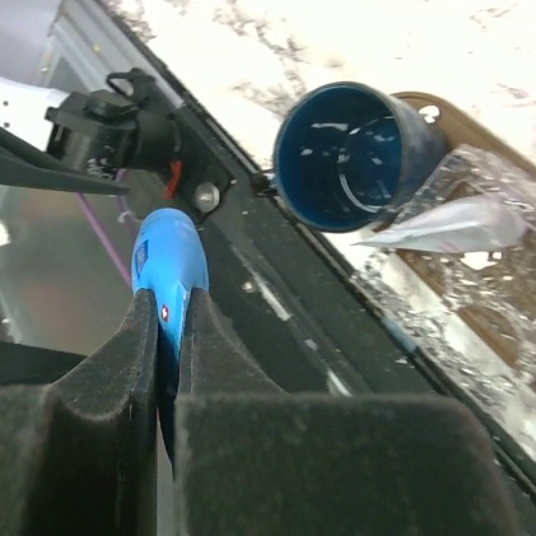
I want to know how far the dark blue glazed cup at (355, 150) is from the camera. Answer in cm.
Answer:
The depth is 36.6 centimetres.
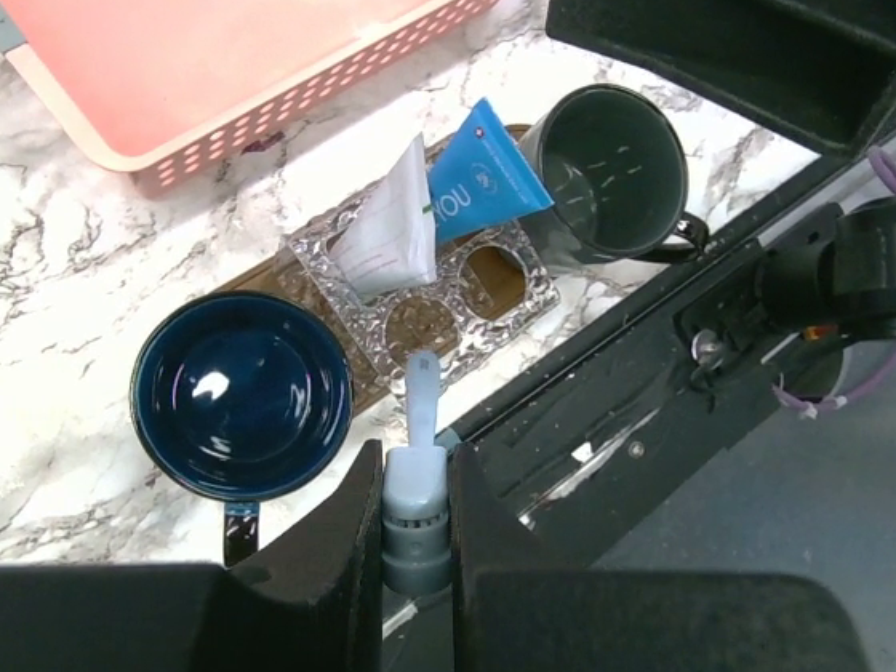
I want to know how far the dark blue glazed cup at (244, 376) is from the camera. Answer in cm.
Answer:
The depth is 33.6 centimetres.
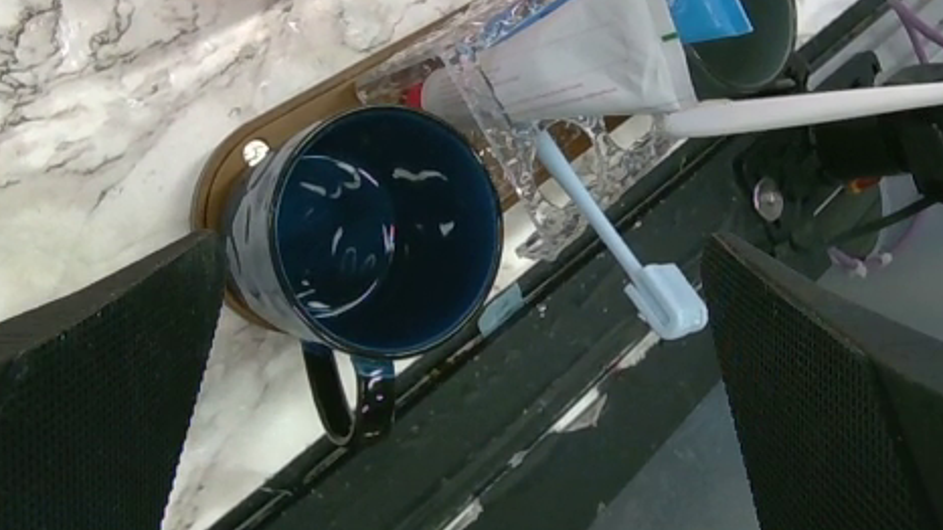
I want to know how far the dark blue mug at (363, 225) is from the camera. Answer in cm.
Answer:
The depth is 34.9 centimetres.
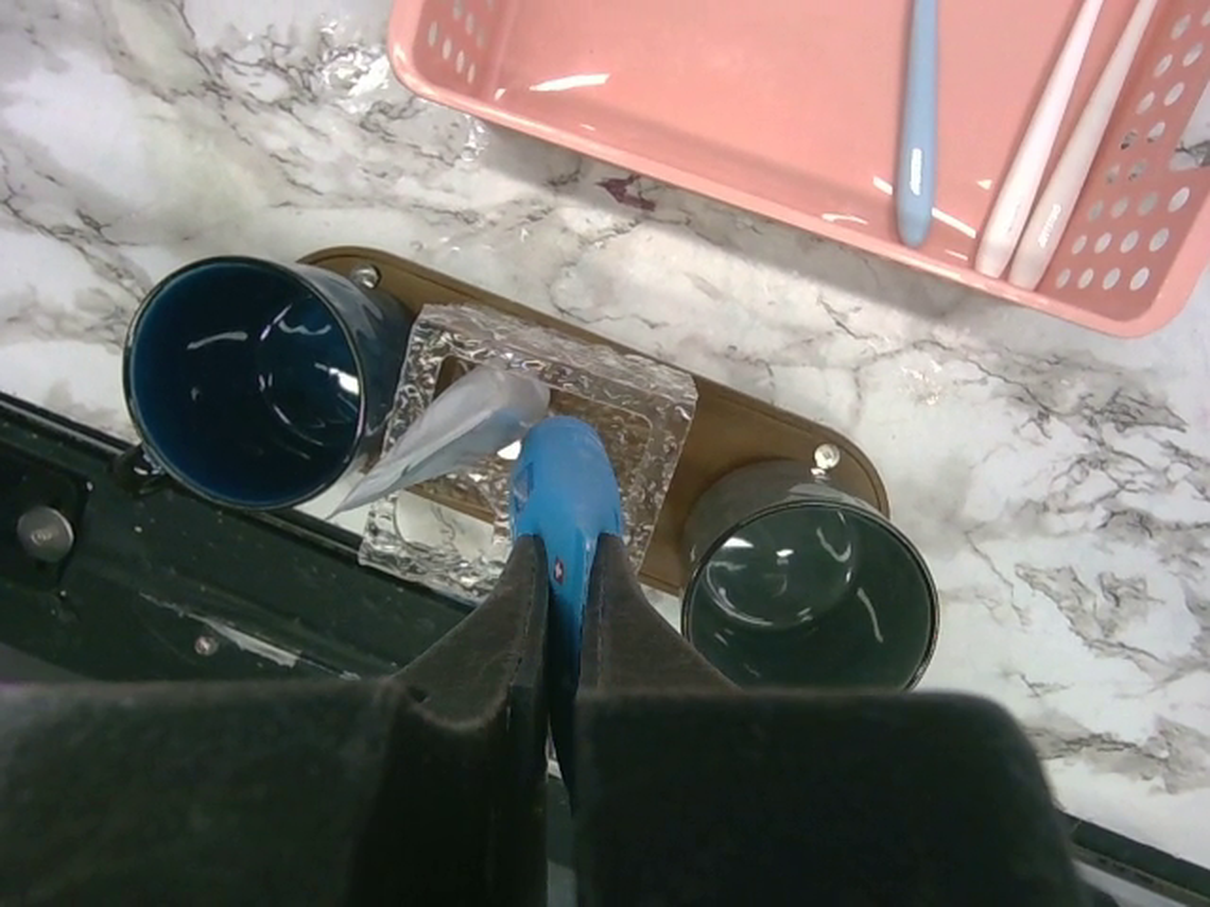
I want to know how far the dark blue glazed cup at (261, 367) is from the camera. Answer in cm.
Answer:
The depth is 32.9 centimetres.
